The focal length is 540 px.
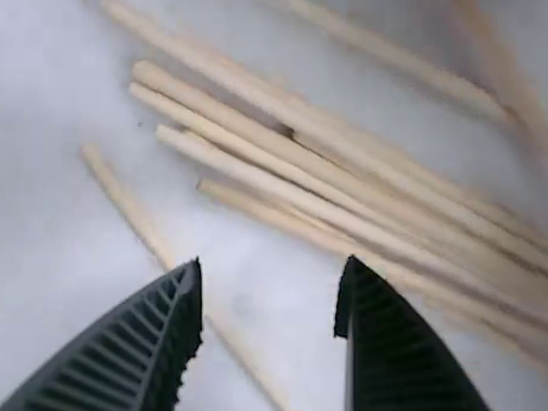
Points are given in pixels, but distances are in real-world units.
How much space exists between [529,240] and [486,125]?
4.4 centimetres

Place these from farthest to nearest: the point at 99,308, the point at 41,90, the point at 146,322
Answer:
the point at 99,308, the point at 41,90, the point at 146,322

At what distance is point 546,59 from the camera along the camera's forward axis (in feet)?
0.47

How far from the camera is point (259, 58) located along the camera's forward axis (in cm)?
13.3

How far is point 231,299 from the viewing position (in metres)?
0.18

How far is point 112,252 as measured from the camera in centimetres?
16.3

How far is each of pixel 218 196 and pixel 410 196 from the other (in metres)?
0.05

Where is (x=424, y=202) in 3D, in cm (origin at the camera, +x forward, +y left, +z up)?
(15.6, -4.2, 0.1)

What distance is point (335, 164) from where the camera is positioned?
15.0 cm

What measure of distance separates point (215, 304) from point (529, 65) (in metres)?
0.11

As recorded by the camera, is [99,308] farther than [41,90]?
Yes

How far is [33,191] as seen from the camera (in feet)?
0.49

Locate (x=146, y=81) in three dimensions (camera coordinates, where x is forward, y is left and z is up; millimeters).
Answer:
(132, 32, 31)

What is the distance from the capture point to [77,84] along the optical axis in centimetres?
13.3

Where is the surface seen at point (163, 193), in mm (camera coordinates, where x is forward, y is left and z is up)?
(153, 32, 4)

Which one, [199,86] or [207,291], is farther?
[207,291]

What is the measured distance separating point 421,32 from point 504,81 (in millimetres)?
27

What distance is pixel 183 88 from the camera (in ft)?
0.44

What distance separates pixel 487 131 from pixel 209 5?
3.16 inches

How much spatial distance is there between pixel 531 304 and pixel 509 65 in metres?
0.08

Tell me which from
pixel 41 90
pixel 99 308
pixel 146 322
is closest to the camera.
pixel 146 322

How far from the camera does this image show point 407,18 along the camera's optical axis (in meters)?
0.13

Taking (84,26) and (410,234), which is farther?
(410,234)
